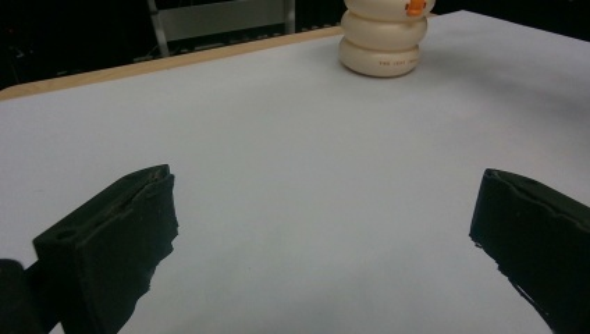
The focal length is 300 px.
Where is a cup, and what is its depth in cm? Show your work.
Location: (381, 38)
Endpoints: (341, 38), (422, 38)
Span in the image = 422 - 341 = 81 px
Actual span ≈ 9.5 cm
Distance = focal length · actual span / span in the image = 300 · 9.5 / 81 = 35.2 cm
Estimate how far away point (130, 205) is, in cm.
6.6
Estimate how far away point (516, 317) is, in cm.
15.7
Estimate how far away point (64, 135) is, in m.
0.28
